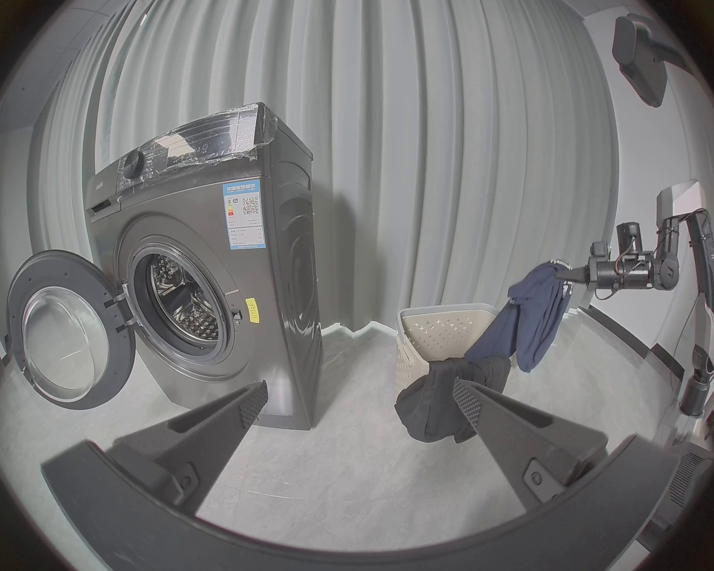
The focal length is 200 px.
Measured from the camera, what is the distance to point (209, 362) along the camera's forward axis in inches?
16.68

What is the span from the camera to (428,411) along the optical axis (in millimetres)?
400

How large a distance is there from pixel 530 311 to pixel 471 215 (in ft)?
2.154

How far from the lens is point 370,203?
82.9cm

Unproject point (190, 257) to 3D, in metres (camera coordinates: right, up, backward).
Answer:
(-0.330, 0.055, -0.321)

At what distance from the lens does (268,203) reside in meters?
0.291

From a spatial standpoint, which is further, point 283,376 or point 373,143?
point 373,143

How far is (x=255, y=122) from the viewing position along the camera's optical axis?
0.225 metres

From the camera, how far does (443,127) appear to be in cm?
67.5

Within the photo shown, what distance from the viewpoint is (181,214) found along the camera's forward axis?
276mm

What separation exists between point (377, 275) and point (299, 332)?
2.006 feet

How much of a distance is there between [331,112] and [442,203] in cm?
63.4

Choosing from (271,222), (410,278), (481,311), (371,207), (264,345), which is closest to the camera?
(271,222)

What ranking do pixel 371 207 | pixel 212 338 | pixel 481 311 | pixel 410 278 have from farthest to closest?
pixel 410 278 > pixel 371 207 > pixel 481 311 > pixel 212 338

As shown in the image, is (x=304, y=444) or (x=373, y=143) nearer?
(x=304, y=444)

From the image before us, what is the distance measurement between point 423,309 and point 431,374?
0.895 ft

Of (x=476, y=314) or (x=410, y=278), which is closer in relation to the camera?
(x=476, y=314)

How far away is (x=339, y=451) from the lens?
1.655 feet

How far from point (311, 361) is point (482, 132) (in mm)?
1205

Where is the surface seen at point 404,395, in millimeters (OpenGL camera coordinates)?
(121, -283, -466)

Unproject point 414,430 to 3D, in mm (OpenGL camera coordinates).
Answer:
(143, -360, -417)

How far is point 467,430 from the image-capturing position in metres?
0.432

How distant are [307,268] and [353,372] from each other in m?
0.513
